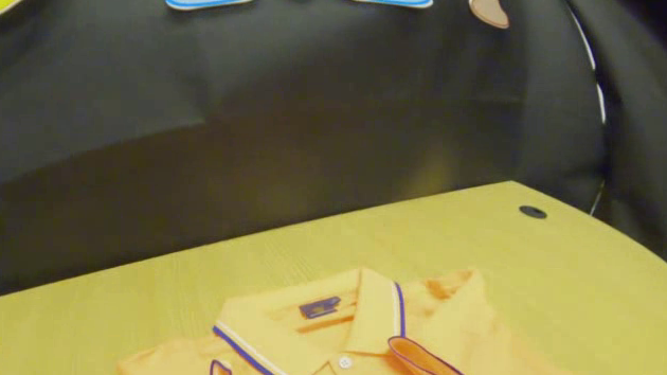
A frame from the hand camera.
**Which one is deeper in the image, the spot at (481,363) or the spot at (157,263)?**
the spot at (157,263)

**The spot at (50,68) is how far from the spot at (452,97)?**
54.5 cm

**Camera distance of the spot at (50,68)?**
28.3 cm

